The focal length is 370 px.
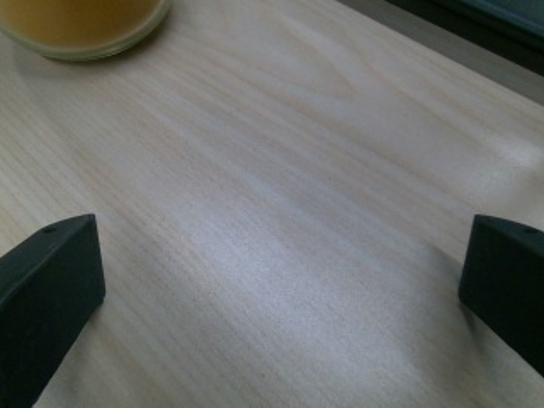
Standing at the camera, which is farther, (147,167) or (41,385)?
(147,167)

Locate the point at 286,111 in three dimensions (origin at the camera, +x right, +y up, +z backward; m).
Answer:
(0.006, 0.039, -0.158)

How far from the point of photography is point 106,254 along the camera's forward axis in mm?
122

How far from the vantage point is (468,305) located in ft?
0.37

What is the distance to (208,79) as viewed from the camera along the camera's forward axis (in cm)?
16.3

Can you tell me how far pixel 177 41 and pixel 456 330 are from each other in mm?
165

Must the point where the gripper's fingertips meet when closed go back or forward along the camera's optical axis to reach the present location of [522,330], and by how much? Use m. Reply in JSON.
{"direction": "back", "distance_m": 0.030}

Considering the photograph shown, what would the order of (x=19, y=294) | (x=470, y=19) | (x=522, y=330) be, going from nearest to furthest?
1. (x=19, y=294)
2. (x=522, y=330)
3. (x=470, y=19)

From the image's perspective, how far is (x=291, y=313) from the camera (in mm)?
119

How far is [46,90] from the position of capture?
153mm

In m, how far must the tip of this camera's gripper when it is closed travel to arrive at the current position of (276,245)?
0.02

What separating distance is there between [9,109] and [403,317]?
0.17 meters

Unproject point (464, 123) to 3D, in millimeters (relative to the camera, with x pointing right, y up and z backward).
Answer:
(82, 34, -162)

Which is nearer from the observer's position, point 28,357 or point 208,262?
point 28,357

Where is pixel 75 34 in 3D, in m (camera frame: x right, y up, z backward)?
(-0.081, 0.070, -0.147)

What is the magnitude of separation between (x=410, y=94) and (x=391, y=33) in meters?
0.04

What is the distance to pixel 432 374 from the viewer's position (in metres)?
0.11

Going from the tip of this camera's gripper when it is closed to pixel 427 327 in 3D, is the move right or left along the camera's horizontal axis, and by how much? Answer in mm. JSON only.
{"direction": "right", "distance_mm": 48}

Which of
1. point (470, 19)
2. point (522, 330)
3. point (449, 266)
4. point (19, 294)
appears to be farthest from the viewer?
point (470, 19)

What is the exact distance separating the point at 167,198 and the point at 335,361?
0.261 feet

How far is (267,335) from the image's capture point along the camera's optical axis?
0.377 feet

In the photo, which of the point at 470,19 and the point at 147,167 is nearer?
the point at 147,167

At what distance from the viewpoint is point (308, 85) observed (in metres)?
0.17

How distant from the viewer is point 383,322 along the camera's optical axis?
12.0cm

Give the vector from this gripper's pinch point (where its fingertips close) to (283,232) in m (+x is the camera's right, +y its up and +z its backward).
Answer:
(0.003, -0.001, -0.019)

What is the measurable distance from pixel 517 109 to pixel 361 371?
134 millimetres

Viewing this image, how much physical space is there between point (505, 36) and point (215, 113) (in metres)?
0.13
